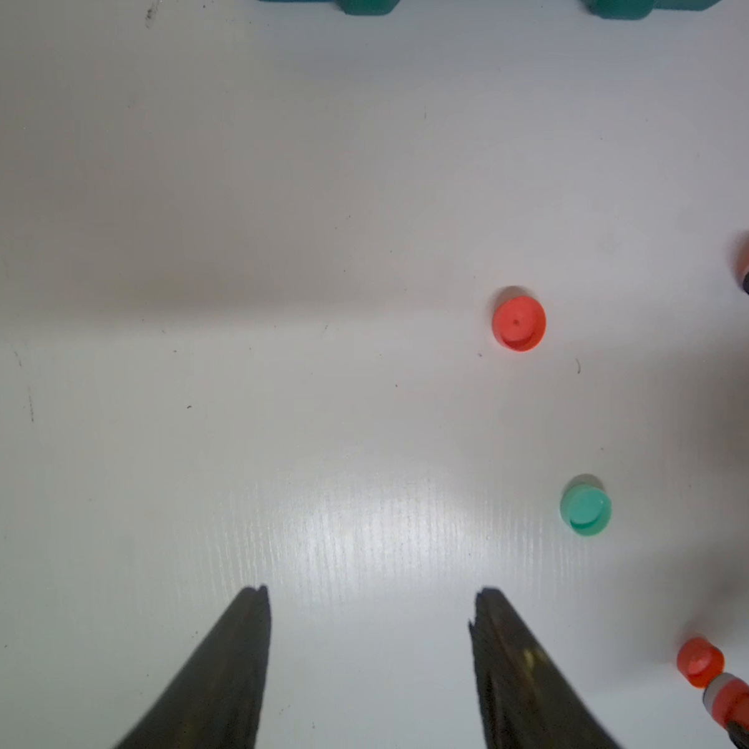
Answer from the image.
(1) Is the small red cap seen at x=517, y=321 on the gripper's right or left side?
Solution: right
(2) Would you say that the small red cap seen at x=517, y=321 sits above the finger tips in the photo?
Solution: yes
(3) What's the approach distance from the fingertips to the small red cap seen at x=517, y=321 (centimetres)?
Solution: 14.3
